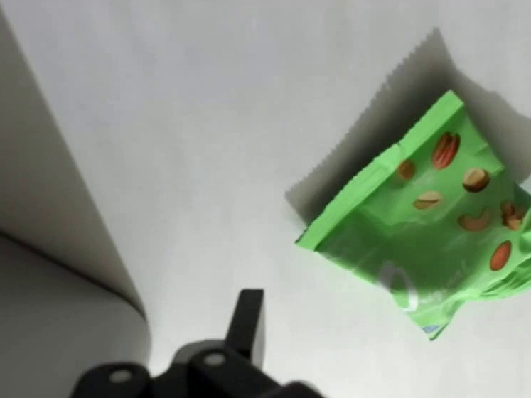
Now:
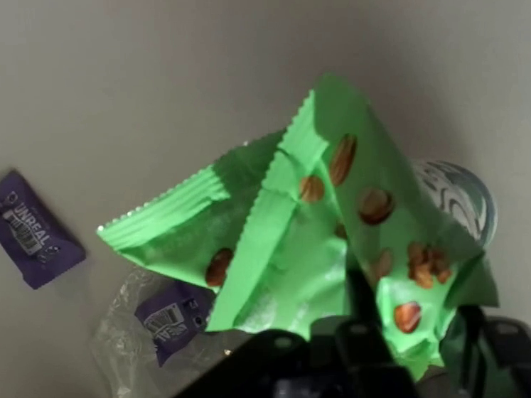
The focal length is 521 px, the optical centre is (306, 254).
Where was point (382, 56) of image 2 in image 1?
out of view
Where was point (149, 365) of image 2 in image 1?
out of view
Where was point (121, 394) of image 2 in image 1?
out of view
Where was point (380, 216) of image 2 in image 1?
moved
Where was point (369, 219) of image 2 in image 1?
moved
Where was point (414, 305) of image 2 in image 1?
moved
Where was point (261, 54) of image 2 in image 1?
out of view
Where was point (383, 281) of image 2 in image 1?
moved
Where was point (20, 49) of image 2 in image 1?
out of view
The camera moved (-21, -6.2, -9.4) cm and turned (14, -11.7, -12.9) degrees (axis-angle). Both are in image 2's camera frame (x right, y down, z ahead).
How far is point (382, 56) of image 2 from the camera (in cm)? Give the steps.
Match in image 1: out of view, so can't triangulate
Estimated depth ~ 28.7 cm
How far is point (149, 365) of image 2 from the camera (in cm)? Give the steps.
Match in image 1: out of view, so can't triangulate
Estimated depth ~ 37.2 cm
